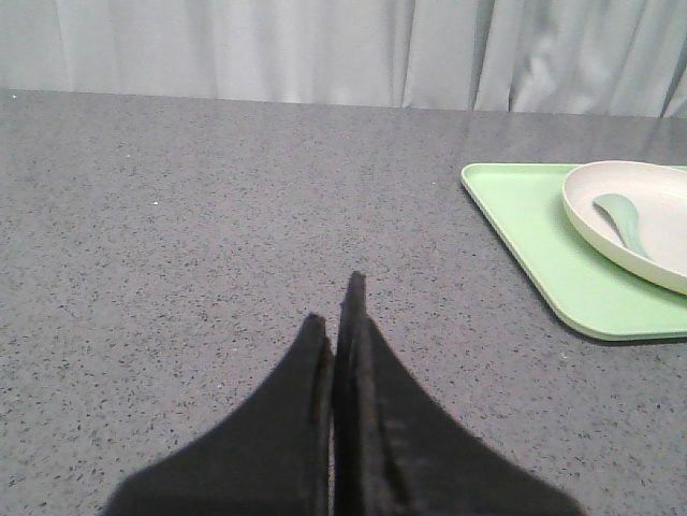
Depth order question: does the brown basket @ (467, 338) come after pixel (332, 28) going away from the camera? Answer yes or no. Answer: not in this picture
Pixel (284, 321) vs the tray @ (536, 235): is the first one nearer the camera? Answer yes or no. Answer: yes
